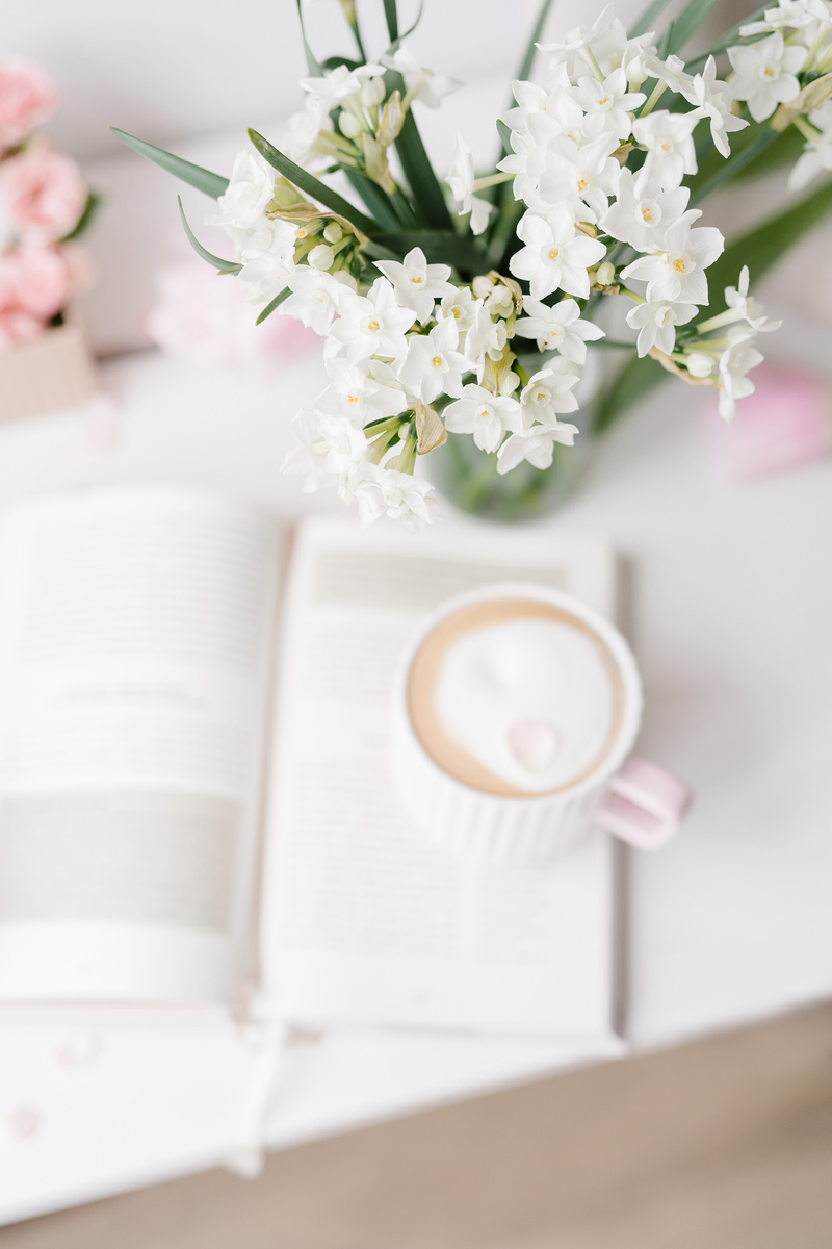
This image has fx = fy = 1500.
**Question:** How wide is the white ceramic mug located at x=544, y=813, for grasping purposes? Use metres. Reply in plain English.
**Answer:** The width across the white ceramic mug located at x=544, y=813 works out to 0.097 m.

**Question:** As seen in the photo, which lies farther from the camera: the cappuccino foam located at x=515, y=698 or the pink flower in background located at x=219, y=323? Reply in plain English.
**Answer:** Between the cappuccino foam located at x=515, y=698 and the pink flower in background located at x=219, y=323, the greater distance from the camera belongs to the pink flower in background.

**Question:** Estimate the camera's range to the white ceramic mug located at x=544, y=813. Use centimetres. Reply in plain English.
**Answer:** The white ceramic mug located at x=544, y=813 has a depth from the camera of 52.0 cm.

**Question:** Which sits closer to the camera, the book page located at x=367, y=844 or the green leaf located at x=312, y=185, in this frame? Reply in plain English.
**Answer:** When the book page located at x=367, y=844 and the green leaf located at x=312, y=185 are compared by distance to the camera, the closer is the green leaf.

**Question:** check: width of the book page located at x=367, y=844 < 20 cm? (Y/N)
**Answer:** Y

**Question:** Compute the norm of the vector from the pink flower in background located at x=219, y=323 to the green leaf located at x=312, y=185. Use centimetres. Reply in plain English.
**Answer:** The green leaf located at x=312, y=185 lies at a distance from the pink flower in background located at x=219, y=323 of about 22.7 cm.

